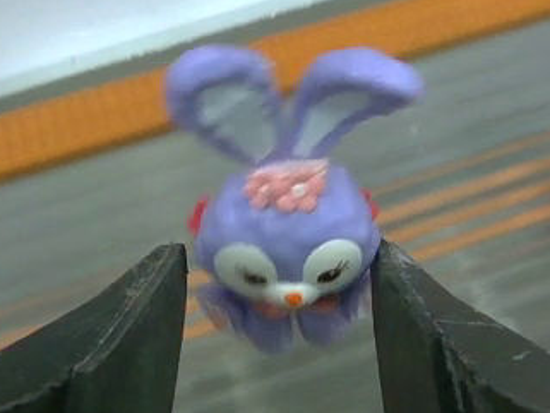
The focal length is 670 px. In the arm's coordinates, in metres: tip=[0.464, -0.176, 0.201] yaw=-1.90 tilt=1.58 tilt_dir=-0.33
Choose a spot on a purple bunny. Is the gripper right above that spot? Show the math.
Purple bunny: at (286, 240)
Where the gripper would land: (275, 260)
Error right in the image ~ 0.005 m
Error up in the image ~ -0.012 m (measured parallel to the ground, though from here the point appears above the landing spot)
Image right, in the arm's axes = (cos(yaw), sin(yaw)) = (cos(-1.90), sin(-1.90)) = (-0.323, -0.946)
Image up, in the arm's axes = (-sin(yaw), cos(yaw)) = (0.946, -0.323)
Move = error right * image right + error up * image up = 0.005 * (-0.323, -0.946) + (-0.012) * (0.946, -0.323) = (-0.013, -0.001) m
Target = tip + move = (0.464, -0.176) + (-0.013, -0.001) = (0.451, -0.177) m
Length of the move = sqrt((-0.013)**2 + (-0.001)**2) = 0.013 m
Lined up (within 0.02 m)? 0.013 < 0.02, so yes
